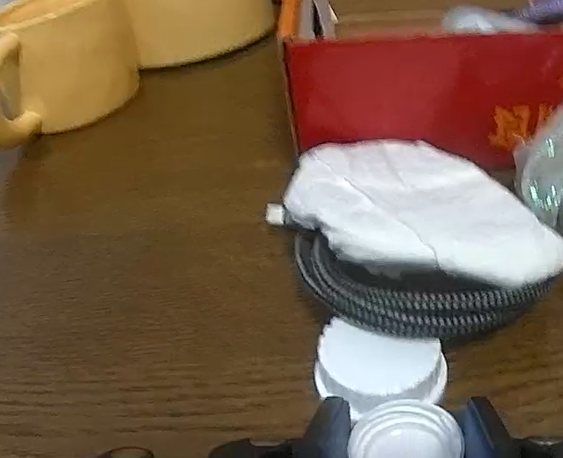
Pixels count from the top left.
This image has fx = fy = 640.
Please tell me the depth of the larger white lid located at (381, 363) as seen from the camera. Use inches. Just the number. 7.1
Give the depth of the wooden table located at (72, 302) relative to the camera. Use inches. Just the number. 10.0
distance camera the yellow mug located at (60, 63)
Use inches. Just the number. 14.5
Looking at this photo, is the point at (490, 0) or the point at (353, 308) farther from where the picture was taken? point at (490, 0)
